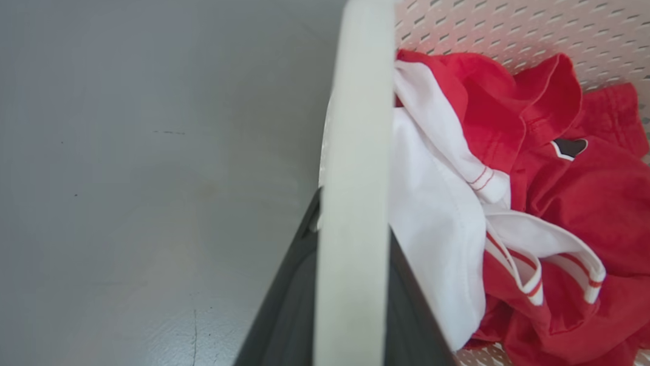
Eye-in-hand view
- measured depth of pixel (465, 305) (inches): 5
- pixel (601, 91) camera depth (inches): 7
- less depth (pixel (629, 96) vs pixel (458, 176)): pixel (458, 176)
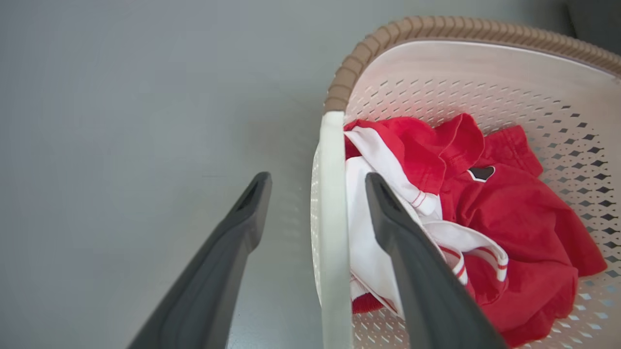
- measured depth of pixel (471, 80) (inches): 7
- pixel (492, 111) camera depth (inches): 8
- less depth (pixel (422, 211) vs pixel (449, 115)): pixel (422, 211)
